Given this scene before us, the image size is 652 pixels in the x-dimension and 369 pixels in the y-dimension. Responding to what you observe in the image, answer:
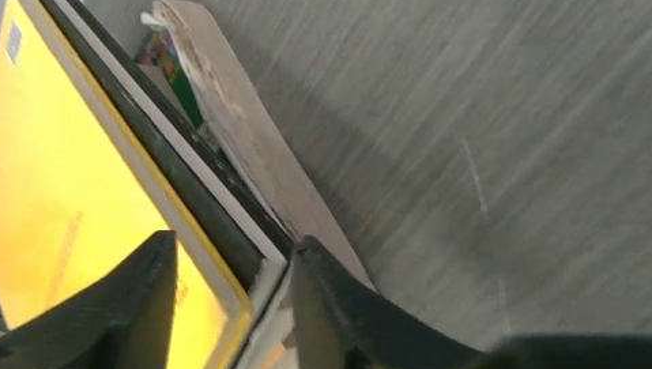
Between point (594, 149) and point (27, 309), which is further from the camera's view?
point (27, 309)

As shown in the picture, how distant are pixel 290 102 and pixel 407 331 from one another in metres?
0.209

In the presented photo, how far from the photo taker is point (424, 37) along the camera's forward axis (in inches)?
9.41

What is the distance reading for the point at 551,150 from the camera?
20.9 cm

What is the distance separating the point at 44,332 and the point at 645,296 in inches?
6.96

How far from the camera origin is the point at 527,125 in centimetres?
21.4

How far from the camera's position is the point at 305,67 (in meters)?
0.279

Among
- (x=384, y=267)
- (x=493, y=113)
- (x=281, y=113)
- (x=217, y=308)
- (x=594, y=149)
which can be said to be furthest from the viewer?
(x=281, y=113)

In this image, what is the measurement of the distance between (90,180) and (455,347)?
6.69 inches

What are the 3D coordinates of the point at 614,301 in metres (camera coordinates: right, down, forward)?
(0.089, 0.037, 0.198)

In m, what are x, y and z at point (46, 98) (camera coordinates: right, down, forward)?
(-0.120, -0.037, 0.239)

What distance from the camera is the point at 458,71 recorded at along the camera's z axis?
0.230 m

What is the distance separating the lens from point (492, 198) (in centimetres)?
22.2

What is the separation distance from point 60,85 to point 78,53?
0.062 ft

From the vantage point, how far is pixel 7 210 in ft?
0.908

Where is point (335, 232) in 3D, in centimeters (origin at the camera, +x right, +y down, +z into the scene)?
(0.3, 2.1, 26.3)

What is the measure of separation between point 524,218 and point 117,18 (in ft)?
0.986

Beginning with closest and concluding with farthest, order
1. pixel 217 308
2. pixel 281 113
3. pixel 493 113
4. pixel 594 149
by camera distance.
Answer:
1. pixel 217 308
2. pixel 594 149
3. pixel 493 113
4. pixel 281 113

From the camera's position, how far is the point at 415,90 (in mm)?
242

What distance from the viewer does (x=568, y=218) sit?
206mm

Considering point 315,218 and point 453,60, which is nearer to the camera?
point 453,60

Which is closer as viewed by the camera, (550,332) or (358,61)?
(550,332)

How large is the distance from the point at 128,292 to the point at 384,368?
2.04 inches
